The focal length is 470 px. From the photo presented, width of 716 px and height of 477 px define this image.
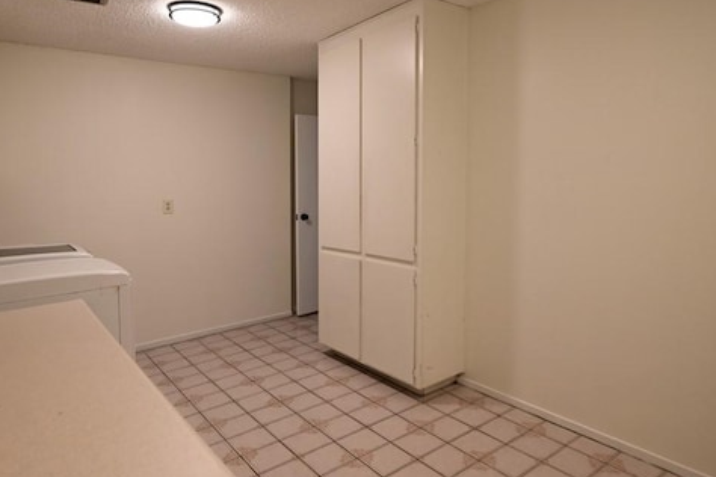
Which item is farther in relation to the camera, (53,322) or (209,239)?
(209,239)

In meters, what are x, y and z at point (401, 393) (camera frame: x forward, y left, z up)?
(2.93, -0.25, -0.94)

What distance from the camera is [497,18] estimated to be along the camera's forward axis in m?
2.71

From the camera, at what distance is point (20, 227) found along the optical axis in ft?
9.81

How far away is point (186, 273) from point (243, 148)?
47.1 inches

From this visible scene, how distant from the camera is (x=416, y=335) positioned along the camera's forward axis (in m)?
2.79

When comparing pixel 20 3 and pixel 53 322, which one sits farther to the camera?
pixel 20 3

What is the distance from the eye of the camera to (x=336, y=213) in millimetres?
3262

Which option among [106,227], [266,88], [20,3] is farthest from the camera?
[266,88]

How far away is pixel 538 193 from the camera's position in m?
2.61

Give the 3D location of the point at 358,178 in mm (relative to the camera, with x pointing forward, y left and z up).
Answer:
(3070, 4, 390)

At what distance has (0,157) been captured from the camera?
2.89 meters

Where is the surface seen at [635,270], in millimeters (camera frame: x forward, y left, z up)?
(2285, -1243, -144)

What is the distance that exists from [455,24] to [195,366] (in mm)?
2816

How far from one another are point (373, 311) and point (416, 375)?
0.47 metres

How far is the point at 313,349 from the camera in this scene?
12.1 ft

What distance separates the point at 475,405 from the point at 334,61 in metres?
2.33

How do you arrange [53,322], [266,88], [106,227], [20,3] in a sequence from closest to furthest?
[53,322] → [20,3] → [106,227] → [266,88]

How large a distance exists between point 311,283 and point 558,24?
303cm

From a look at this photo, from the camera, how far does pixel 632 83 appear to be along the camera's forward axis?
2.23 meters

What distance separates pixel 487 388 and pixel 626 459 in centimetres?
78

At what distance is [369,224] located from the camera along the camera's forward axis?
9.91 feet

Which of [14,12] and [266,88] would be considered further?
[266,88]
